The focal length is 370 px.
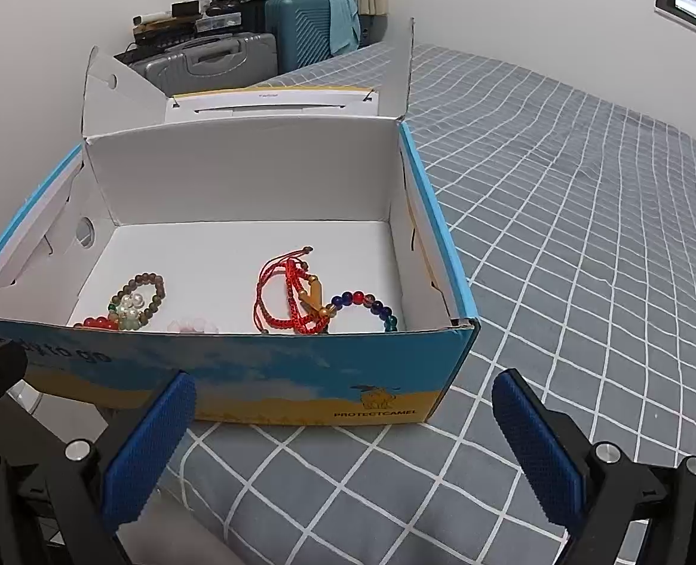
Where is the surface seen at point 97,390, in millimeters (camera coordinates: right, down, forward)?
(-172, 76, 203)

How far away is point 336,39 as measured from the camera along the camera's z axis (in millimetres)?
1056

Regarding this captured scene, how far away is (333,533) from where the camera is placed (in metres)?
0.181

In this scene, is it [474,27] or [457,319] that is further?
[474,27]

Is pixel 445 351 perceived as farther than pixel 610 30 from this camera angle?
No

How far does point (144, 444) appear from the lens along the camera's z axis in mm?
73

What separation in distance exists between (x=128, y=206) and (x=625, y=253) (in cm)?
62.7

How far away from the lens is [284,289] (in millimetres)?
320

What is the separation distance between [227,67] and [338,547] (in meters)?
1.037

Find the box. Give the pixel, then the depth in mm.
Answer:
(278, 378), 184 mm

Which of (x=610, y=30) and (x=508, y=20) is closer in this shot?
(x=610, y=30)

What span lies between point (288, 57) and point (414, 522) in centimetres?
116.5

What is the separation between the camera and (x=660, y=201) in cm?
53.5

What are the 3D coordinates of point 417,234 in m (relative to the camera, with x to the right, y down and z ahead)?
(0.048, -0.033, 0.247)

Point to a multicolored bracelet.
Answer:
(367, 301)

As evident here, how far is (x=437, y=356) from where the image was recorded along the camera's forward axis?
6.81 inches

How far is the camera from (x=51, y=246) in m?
0.258

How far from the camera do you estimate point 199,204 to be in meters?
0.366

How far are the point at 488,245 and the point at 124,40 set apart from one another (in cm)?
109.0
